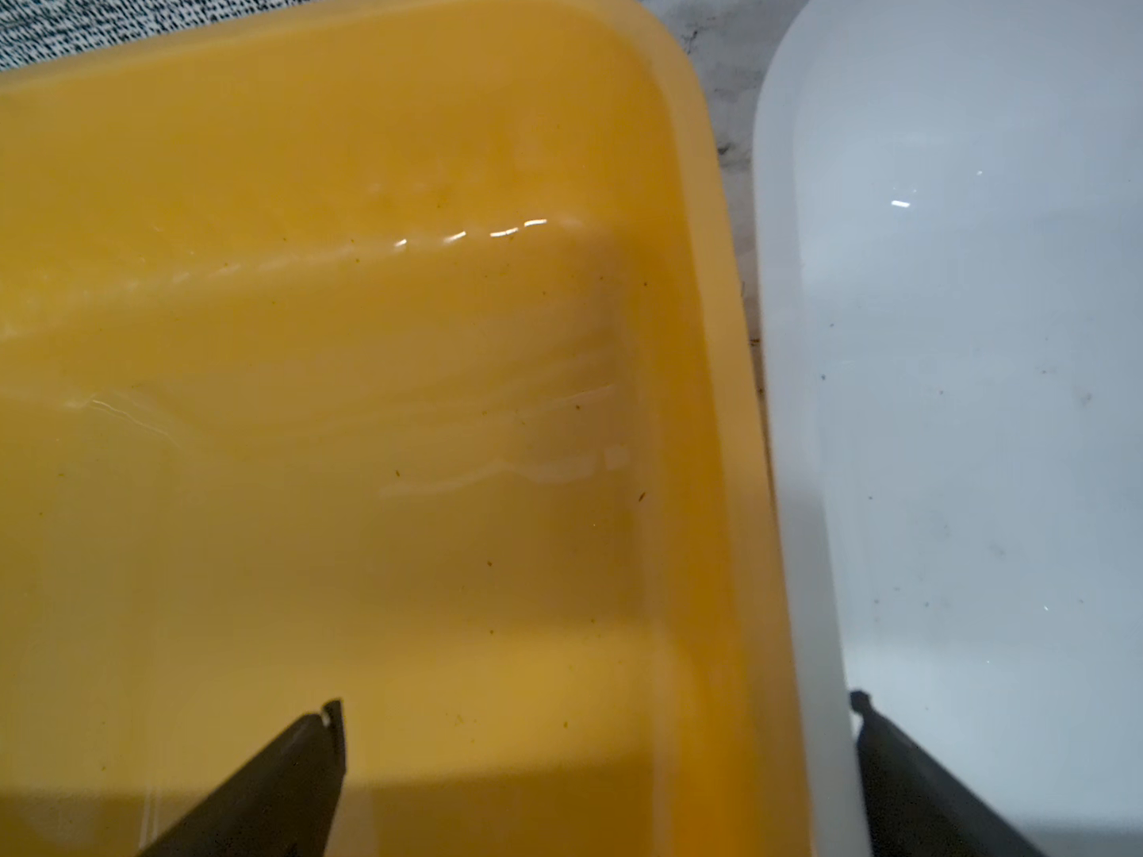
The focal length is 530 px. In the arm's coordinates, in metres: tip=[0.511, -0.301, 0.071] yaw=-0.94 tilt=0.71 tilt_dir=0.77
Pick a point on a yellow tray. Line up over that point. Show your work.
Yellow tray: at (280, 412)
Going straight down, the gripper lands at: (604, 677)
Offset right in the image ≈ -0.107 m
Offset up in the image ≈ 0.077 m
Image right, in the arm's axes = (cos(yaw), sin(yaw)) = (cos(-0.94), sin(-0.94)) = (0.590, -0.808)
Image up, in the arm's axes = (-sin(yaw), cos(yaw)) = (0.808, 0.590)
Move = offset right × image right + offset up × image up = -0.107 × (0.590, -0.808) + 0.077 × (0.808, 0.590) = (-0.001, 0.132) m
Target = tip + move = (0.511, -0.301) + (-0.001, 0.132) = (0.510, -0.169) m
Distance to move = √((-0.001)² + 0.132²) = 0.132 m
Lined up already (within 0.02 m)? 0.132 ≥ 0.02, so no
